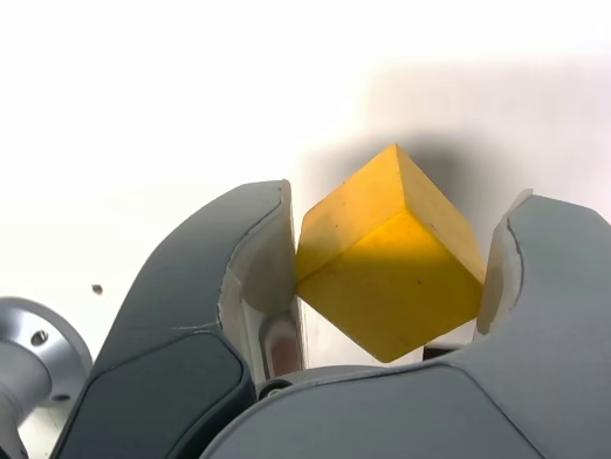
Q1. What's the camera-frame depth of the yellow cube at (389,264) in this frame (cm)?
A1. Depth: 11.4 centimeters.

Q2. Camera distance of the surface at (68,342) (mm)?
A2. 343 millimeters.

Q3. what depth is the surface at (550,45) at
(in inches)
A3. About 8.7 inches.

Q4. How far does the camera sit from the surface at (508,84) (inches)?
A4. Roughly 9.1 inches from the viewpoint.

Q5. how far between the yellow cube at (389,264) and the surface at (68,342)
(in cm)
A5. Straight line: 31.5 centimeters.

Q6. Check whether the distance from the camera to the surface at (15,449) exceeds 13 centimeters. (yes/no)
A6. Yes.

